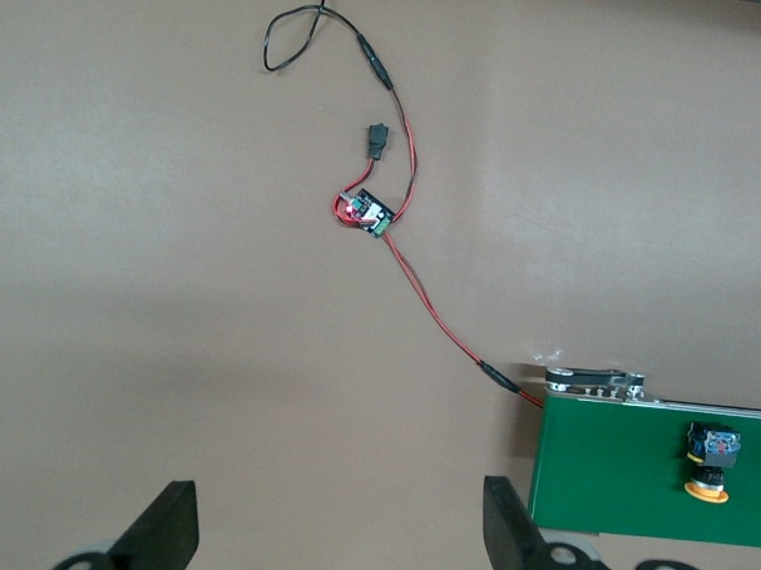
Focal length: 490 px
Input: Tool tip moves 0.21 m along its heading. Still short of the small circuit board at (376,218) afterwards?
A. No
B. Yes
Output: B
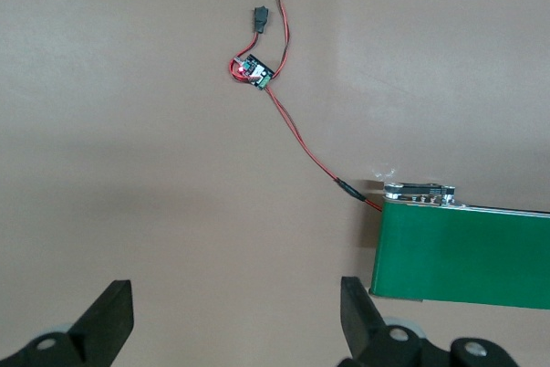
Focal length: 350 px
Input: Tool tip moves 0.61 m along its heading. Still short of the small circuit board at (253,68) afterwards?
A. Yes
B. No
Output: B
